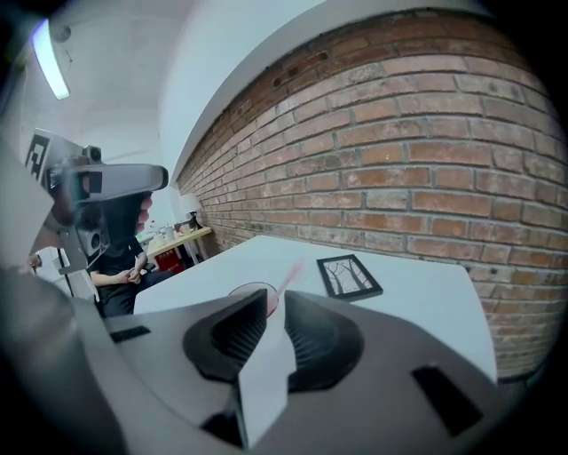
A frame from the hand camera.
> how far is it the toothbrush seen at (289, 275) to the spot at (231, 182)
About 623 mm.
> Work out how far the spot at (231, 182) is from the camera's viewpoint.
About 726 mm.
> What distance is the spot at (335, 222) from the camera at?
About 412 mm.
